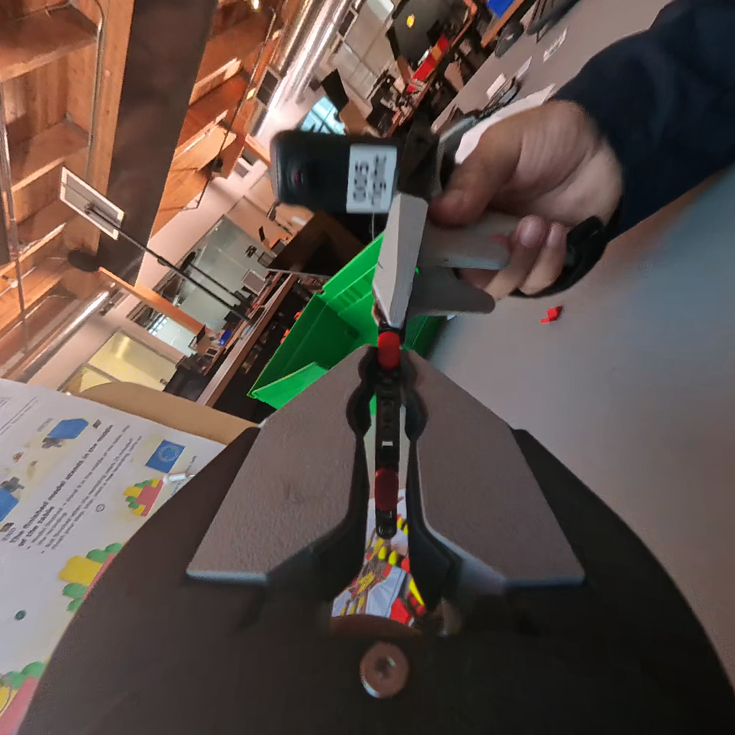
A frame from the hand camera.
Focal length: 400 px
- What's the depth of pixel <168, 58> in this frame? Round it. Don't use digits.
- Four hundred three centimetres
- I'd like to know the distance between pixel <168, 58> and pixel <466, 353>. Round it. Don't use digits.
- Five hundred one centimetres
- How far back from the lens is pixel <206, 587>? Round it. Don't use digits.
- Six centimetres
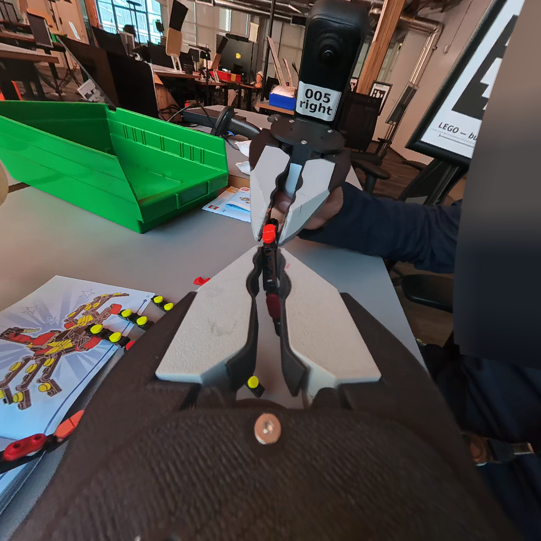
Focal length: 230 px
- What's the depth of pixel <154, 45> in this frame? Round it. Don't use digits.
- Two hundred ninety-five centimetres
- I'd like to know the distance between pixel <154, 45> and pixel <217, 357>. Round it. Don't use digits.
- Four hundred thirty-nine centimetres
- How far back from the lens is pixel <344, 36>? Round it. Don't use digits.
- Sixteen centimetres
